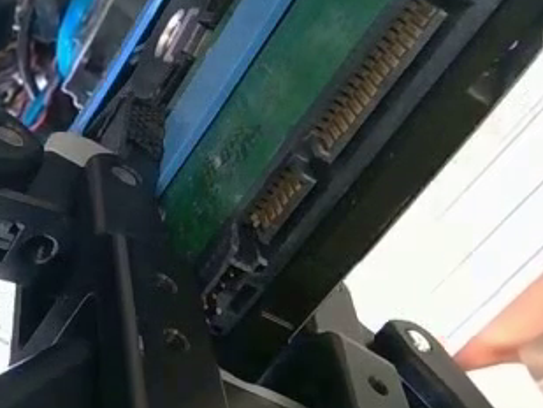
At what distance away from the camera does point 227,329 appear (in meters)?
0.11

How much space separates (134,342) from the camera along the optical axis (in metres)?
0.08

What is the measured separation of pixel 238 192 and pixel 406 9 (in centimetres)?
3.6

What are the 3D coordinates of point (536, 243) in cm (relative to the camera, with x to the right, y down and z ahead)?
(18.0, 2.7, 51.1)

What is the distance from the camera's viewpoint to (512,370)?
0.65m

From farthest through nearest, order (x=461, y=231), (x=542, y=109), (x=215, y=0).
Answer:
(x=461, y=231), (x=542, y=109), (x=215, y=0)

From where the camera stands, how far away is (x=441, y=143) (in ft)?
0.31

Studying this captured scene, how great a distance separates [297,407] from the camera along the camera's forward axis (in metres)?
0.10

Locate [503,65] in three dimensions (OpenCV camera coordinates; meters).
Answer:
(0.028, -0.017, 0.091)

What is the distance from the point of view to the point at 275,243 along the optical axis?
0.10 m

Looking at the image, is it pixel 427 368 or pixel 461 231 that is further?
pixel 461 231

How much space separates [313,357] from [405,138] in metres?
0.04

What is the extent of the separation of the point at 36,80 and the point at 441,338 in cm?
37.3

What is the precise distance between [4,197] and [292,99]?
0.04 metres

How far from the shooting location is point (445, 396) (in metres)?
0.11

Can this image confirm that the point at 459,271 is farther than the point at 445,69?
Yes

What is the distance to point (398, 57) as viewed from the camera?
0.09m

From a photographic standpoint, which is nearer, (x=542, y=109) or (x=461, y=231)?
(x=542, y=109)

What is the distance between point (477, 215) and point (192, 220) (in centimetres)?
39.9

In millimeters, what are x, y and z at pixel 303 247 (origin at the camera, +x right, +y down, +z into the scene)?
(4, 6, 102)

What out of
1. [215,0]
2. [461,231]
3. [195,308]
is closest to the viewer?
[195,308]

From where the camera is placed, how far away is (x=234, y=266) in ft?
0.35

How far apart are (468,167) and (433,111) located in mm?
388
